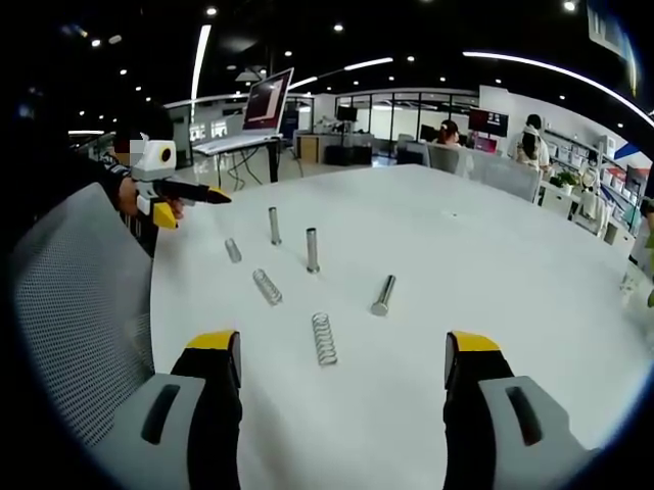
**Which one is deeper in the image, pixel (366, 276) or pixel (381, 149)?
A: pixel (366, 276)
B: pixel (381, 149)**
B

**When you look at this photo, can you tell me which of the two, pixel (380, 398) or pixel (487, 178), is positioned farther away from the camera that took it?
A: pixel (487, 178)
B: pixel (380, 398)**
A

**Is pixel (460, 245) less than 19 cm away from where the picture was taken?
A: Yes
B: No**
B

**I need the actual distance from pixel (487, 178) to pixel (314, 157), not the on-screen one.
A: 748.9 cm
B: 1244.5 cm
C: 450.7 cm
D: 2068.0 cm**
C

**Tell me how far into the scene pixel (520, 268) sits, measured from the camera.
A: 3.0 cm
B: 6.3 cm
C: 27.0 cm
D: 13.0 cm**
C

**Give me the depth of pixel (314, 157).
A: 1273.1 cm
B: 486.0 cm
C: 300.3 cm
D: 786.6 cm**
B

